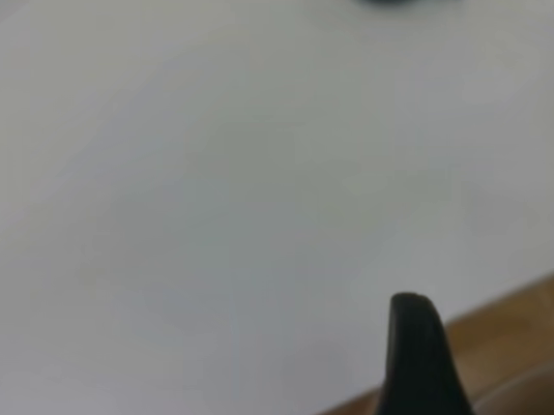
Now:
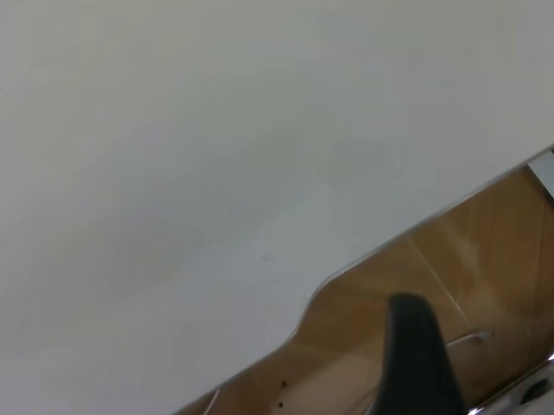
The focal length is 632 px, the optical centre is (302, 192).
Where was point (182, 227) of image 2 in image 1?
[329, 263]
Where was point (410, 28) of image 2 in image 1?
[552, 92]
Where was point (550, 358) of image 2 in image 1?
out of view
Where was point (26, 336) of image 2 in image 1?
[198, 343]
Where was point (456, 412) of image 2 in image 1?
on the gripper
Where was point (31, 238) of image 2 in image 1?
[205, 260]
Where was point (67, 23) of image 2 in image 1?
[242, 74]
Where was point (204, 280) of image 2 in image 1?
[345, 313]
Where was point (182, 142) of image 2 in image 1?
[333, 187]
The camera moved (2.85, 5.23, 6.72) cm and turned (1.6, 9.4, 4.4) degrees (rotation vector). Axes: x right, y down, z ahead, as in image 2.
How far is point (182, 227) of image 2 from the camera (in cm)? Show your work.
Match in image 1: (329, 263)
Lens distortion: small
With the camera's turn undone = (329, 263) rotated by (-1.6, -9.4, -4.4) degrees = (231, 283)
Disparity in y = 283 - 227 = 56 px
Pixels from centre = 283 - 192 = 91 px
Depth = (focal length × move down - pixels from centre × move ahead) / disparity = (632 × 5.23 - 91 × 6.72) / 56 = (3305.36 - 611.52) / 56 = 2693.84 / 56 = 48.1 cm
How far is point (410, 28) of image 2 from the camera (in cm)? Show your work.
Match in image 1: (552, 92)
Lens distortion: small
With the camera's turn undone = (552, 92) rotated by (-1.6, -9.4, -4.4) degrees = (431, 100)
Disparity in y = 100 - 28 = 72 px
Pixels from centre = 100 - 192 = -92 px
Depth = (focal length × move down - pixels from centre × move ahead) / disparity = (632 × 5.23 - (-92) × 6.72) / 72 = (3305.36 - (-618.24)) / 72 = 3923.6 / 72 = 54.5 cm
